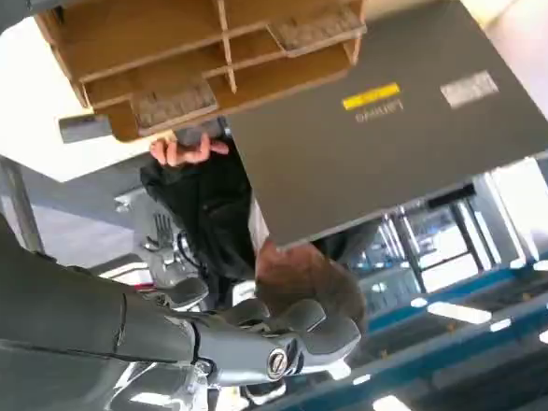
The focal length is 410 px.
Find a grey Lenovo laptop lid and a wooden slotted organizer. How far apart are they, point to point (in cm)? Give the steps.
Grey Lenovo laptop lid: at (428, 117), depth ~ 48.2 cm
Wooden slotted organizer: at (150, 35), depth ~ 25.9 cm
Offset across the image ~ 27.4 cm
Depth offset = 48.2 - 25.9 = 22.3 cm
Distance = sqrt(offset across the image**2 + depth offset**2) = sqrt(27.4**2 + 22.3**2) = 35.3 cm
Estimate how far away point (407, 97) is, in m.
0.493
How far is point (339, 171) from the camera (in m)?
0.467
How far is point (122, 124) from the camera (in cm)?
29.7
